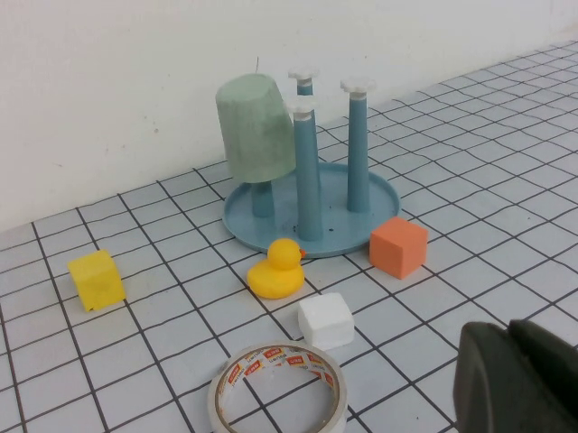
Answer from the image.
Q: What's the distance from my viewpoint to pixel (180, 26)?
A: 65.1 centimetres.
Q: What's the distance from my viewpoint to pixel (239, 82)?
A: 54.3 centimetres.
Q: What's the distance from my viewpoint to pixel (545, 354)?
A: 9.8 centimetres.
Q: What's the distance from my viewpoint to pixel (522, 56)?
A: 104.9 centimetres.
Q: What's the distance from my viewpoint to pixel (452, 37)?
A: 92.5 centimetres.
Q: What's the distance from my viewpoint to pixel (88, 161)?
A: 65.7 centimetres.
